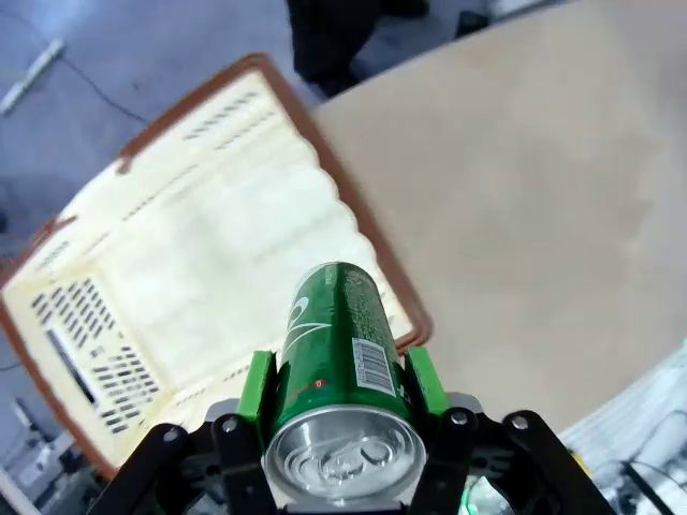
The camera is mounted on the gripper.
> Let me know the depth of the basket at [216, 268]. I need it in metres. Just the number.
0.488
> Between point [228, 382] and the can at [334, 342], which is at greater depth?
point [228, 382]
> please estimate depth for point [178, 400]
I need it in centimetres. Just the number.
48.4
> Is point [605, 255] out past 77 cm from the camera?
No
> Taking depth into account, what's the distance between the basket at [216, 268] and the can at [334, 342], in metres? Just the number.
0.388
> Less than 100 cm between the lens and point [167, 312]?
Yes
